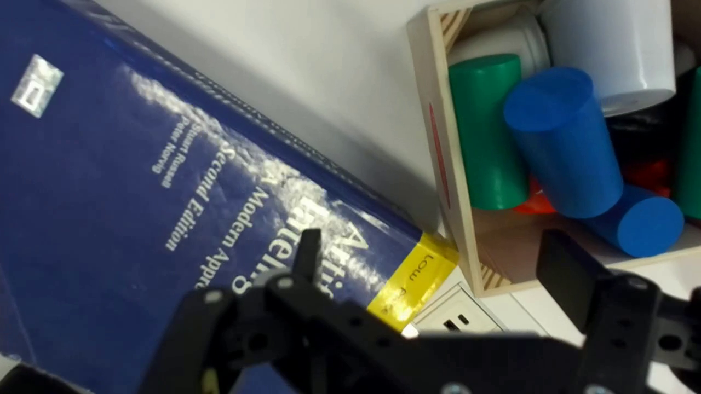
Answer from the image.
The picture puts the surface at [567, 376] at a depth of three inches.
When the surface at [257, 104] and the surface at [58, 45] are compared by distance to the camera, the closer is the surface at [58, 45].
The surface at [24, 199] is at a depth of seven inches.
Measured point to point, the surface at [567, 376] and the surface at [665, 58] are five inches apart.
